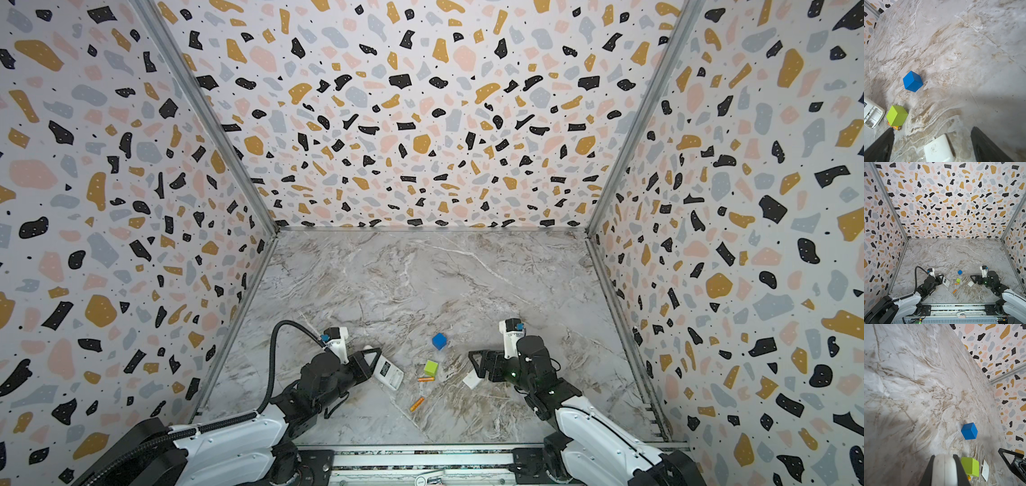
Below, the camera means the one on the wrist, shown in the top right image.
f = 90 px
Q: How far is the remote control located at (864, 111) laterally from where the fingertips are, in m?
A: My estimate is 0.181 metres to the left.
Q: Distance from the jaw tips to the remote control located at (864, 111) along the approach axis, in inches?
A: 4.8 inches.
